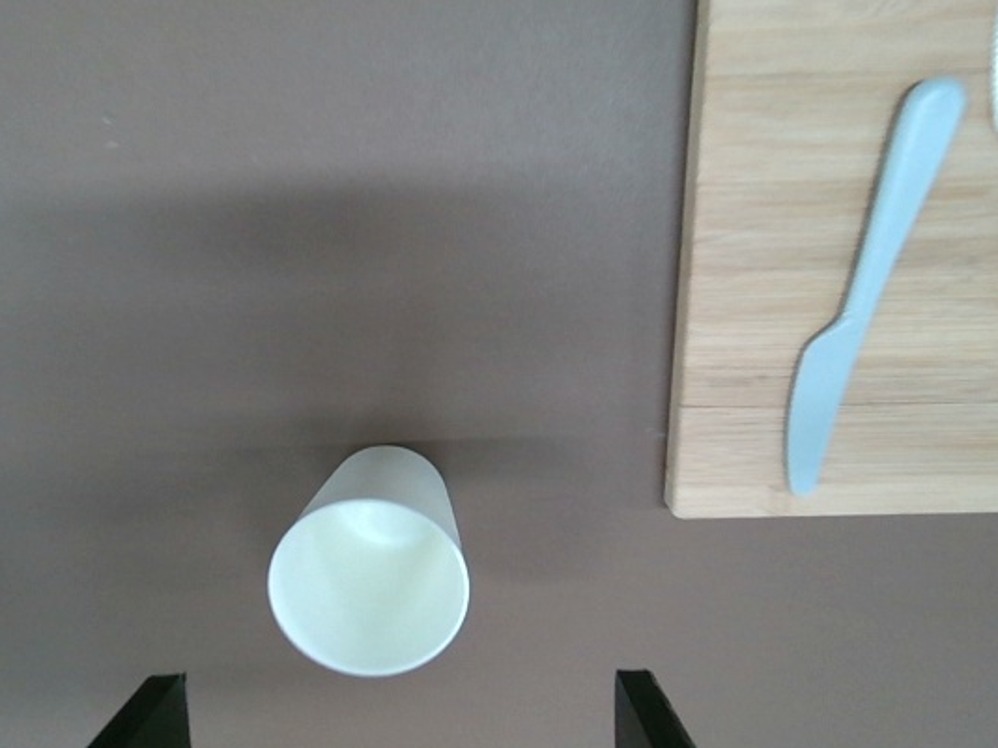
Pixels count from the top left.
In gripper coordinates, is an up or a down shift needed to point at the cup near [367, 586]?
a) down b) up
a)
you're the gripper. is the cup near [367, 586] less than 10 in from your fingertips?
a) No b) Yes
b)
